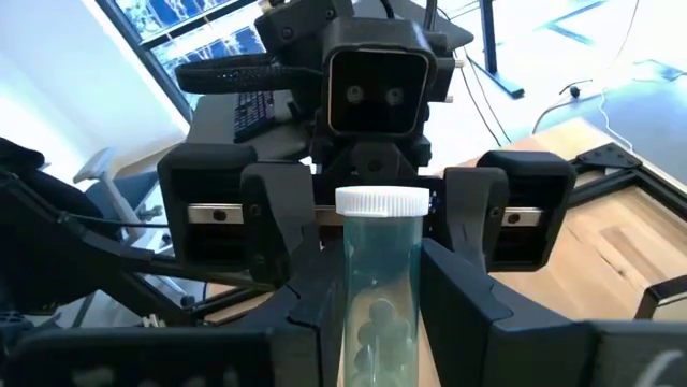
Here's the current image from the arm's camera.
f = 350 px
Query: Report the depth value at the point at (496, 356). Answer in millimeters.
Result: 57 mm
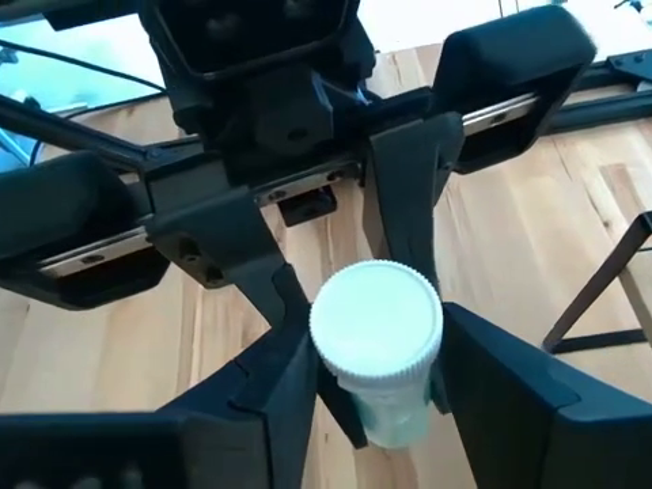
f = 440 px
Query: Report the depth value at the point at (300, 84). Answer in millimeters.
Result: 127 mm
